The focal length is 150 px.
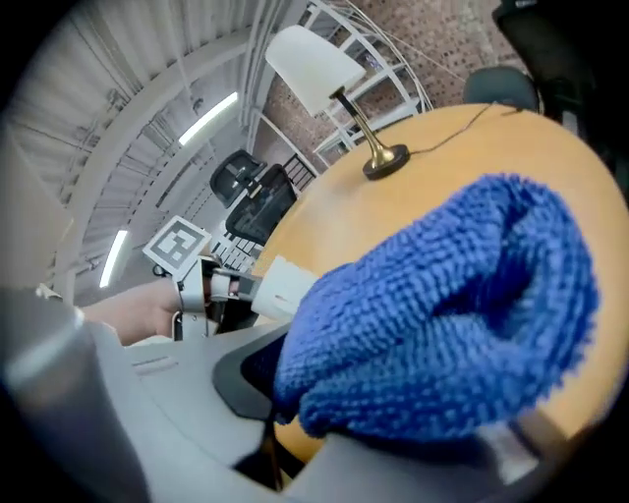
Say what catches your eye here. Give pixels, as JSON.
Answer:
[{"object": "bunched cloth", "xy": [443, 315]}]

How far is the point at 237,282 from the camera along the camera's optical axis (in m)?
0.169

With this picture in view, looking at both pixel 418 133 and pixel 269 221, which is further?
pixel 269 221

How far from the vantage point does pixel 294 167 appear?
11.456 ft

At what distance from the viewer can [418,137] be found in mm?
310

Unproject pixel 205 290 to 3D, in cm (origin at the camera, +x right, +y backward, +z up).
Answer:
(-13.0, -14.8, -5.1)

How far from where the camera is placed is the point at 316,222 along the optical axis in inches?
17.16

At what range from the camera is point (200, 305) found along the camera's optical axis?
0.129 metres

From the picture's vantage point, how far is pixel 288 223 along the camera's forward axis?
639mm

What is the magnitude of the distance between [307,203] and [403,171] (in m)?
0.411

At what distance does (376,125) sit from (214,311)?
1.999m

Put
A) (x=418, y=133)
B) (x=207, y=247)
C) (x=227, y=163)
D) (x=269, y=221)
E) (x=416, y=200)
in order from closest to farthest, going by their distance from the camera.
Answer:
(x=207, y=247) → (x=416, y=200) → (x=418, y=133) → (x=227, y=163) → (x=269, y=221)

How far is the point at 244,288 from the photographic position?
166mm

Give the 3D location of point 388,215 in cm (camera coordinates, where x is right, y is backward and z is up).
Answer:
(12.7, -24.3, 5.5)

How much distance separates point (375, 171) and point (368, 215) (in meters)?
0.127

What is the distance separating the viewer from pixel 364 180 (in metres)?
0.384

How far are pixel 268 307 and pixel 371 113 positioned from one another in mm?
2594

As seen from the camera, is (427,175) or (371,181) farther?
(371,181)
